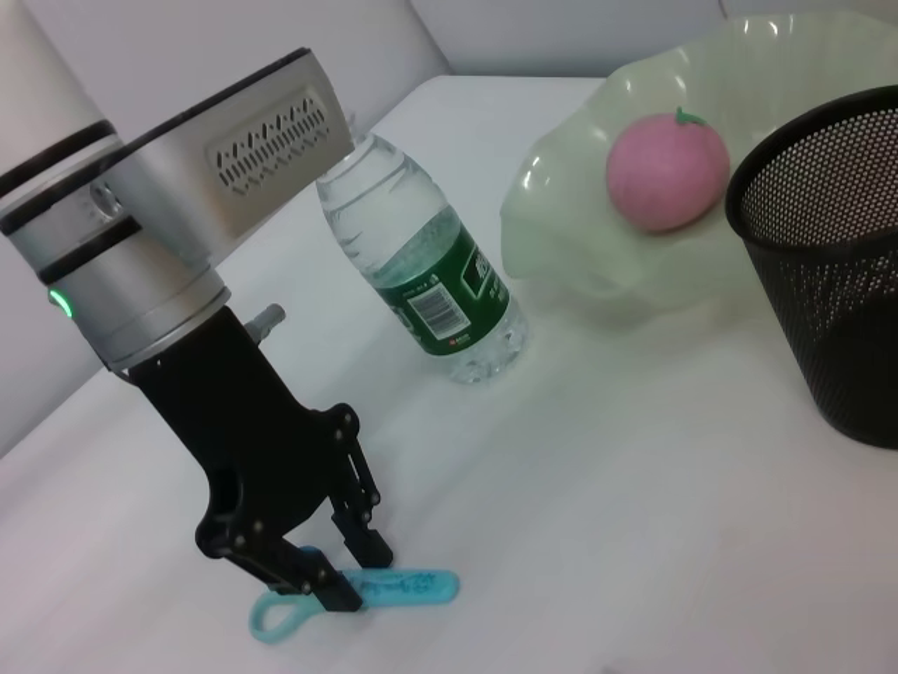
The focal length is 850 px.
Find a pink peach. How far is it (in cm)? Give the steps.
Position in the image: (669, 172)
Endpoints: (624, 130), (707, 212)
Apparent size = √((707 - 624)² + (212 - 130)²) = 117 px
Physical size ≈ 6.3 cm
Depth = focal length · physical size / apparent size = 850 · 6.3 / 117 = 45.8 cm
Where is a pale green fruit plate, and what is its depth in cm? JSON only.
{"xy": [561, 239], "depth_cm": 49.0}
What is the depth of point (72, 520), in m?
0.625
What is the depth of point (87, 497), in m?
0.635
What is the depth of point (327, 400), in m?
0.552
